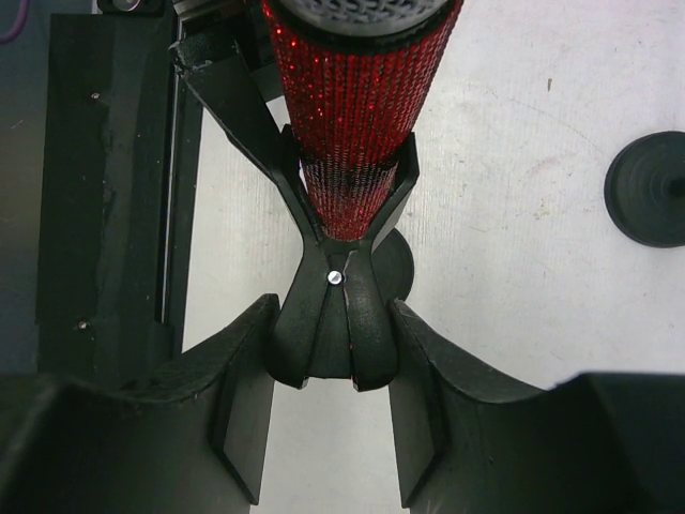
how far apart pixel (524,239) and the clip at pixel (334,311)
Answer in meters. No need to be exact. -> 0.34 m.
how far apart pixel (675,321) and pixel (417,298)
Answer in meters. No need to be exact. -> 0.25 m.
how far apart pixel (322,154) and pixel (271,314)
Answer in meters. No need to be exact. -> 0.05 m.
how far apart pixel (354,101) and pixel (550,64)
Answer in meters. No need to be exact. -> 0.40 m.
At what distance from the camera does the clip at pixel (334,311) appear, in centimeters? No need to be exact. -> 13 cm.
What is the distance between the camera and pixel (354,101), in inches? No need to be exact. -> 4 in.
